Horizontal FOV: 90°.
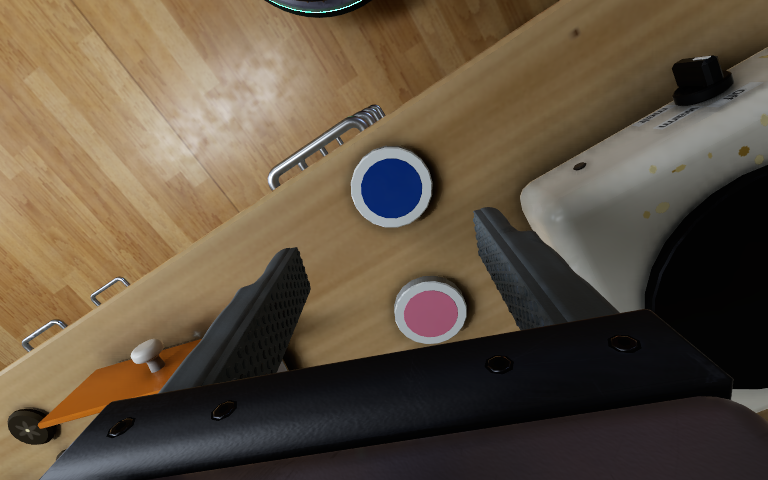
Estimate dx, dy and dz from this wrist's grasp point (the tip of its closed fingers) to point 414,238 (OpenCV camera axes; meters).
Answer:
(0.022, -0.007, 0.118)

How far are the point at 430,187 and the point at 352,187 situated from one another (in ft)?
0.185

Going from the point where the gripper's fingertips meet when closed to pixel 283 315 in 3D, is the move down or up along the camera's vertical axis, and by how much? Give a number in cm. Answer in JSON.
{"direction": "down", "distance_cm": 2.4}

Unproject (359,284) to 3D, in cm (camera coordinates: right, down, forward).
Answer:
(-2.0, 3.7, 31.9)

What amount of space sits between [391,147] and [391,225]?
0.188ft

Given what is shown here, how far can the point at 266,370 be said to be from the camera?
12.8cm

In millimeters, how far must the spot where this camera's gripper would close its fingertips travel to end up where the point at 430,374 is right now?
120

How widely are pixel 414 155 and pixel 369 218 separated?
57mm

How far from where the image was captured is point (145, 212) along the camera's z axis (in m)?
1.164

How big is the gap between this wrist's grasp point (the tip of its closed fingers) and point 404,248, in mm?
122

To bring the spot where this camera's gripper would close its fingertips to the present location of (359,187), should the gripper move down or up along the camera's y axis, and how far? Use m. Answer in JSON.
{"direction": "up", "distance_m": 0.044}

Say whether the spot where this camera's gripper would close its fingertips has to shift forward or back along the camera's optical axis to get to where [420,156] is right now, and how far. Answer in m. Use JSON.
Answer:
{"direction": "forward", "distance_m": 0.095}

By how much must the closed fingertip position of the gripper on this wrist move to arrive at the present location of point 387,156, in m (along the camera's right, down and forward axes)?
(0.000, -0.064, 0.083)

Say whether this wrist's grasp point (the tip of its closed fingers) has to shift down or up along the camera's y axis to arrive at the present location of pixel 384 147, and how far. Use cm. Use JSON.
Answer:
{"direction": "up", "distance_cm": 7.0}

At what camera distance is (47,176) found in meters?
1.129

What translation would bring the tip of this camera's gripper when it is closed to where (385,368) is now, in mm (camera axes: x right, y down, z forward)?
(-2, 18, -114)

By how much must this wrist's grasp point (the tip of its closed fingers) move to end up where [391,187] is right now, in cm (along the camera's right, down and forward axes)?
(0.3, -4.3, 9.1)

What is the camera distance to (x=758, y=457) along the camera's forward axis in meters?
0.042

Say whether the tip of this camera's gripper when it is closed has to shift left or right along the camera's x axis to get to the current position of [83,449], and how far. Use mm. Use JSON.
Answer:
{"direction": "left", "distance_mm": 56}

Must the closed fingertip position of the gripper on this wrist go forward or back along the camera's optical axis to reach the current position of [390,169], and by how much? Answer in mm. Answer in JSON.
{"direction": "forward", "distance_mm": 86}
